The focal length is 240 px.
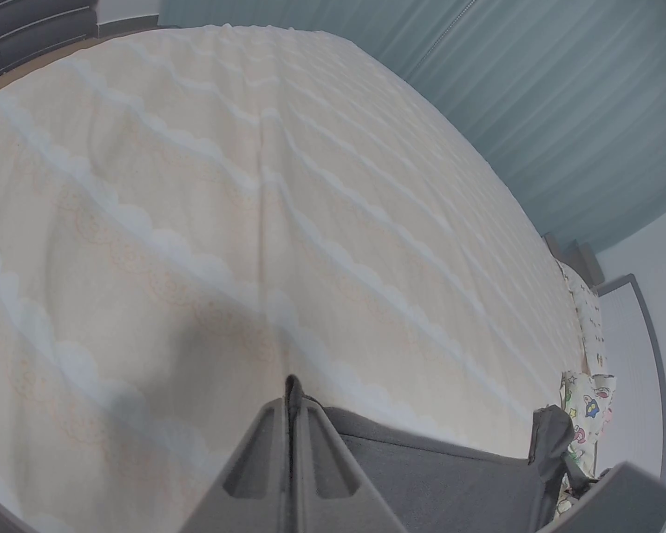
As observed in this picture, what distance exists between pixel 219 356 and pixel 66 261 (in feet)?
0.311

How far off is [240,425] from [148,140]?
0.193 metres

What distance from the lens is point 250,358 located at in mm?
110

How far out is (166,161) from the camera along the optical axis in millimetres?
132

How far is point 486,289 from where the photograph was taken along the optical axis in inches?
11.92

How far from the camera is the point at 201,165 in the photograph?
146 mm

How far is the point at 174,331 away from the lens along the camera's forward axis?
0.096 meters

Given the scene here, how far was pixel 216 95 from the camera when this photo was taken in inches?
7.38

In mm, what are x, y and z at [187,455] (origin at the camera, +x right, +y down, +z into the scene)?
(-60, 83, 74)

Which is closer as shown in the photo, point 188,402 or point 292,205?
point 188,402

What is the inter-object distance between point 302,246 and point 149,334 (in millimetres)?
105

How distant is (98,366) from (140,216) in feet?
0.275

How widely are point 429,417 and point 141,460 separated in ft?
0.600

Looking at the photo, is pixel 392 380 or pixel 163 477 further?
pixel 392 380

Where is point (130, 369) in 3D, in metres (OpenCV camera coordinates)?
(-0.087, 0.045, 0.077)

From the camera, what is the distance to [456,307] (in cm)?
23.6

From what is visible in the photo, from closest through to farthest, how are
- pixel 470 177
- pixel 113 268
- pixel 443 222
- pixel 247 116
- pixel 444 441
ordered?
pixel 113 268
pixel 444 441
pixel 247 116
pixel 443 222
pixel 470 177

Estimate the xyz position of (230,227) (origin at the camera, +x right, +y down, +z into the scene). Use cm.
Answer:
(-6.1, -2.5, 13.7)

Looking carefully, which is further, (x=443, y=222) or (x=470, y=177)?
(x=470, y=177)

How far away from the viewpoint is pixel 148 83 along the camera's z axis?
148 millimetres

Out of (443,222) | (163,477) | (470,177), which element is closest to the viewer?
(163,477)

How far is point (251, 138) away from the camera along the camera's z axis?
0.183m

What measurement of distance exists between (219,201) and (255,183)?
0.031 meters
